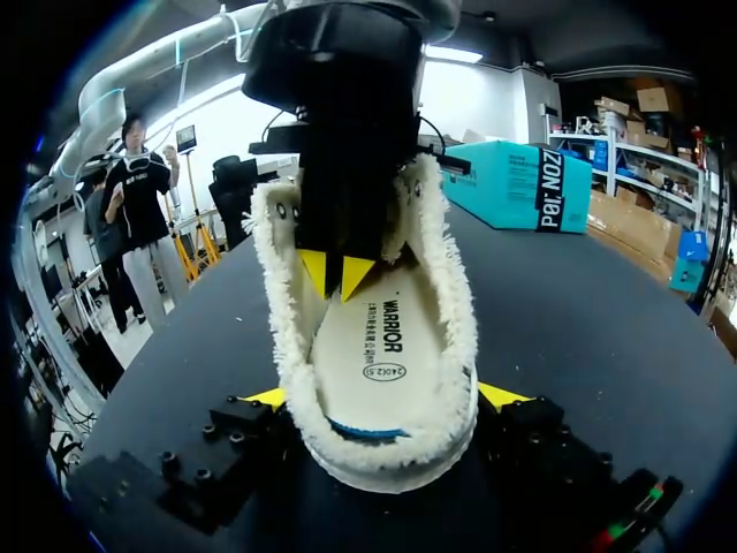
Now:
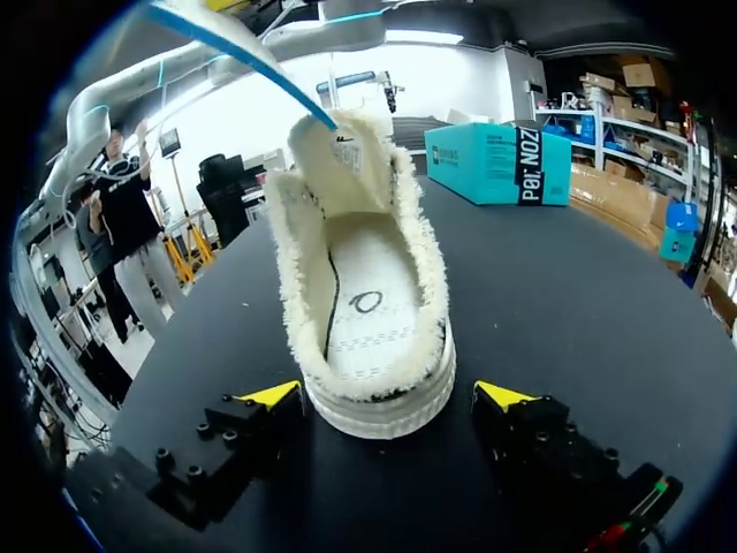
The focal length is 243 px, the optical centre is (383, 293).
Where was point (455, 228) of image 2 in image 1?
[473, 252]
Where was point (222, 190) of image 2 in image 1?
[234, 192]
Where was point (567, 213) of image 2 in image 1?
[584, 241]
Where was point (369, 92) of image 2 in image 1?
hidden
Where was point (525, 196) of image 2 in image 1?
[544, 222]
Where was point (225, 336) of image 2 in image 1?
[216, 352]
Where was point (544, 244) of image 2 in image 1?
[565, 274]
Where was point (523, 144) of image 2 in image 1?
[545, 167]
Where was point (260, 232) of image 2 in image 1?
hidden
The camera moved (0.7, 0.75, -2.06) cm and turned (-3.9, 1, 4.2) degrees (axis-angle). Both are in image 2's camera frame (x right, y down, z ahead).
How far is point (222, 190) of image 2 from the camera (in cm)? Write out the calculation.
In image 1: (234, 192)
Lens distortion: too large to triangulate
Estimated depth ≈ 149.9 cm
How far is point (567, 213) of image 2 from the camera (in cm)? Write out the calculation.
In image 1: (584, 241)
Lens distortion: too large to triangulate
Estimated depth ≈ 33.5 cm
